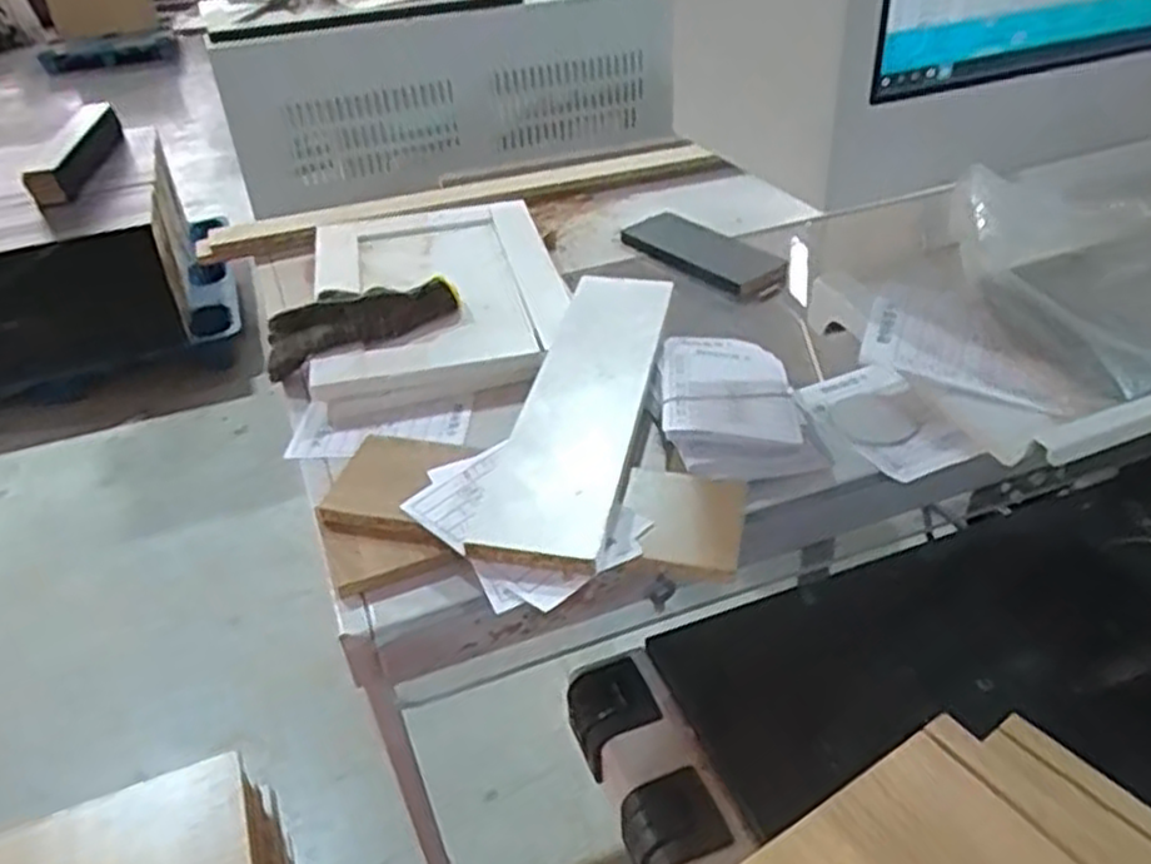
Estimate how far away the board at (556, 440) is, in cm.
72.7
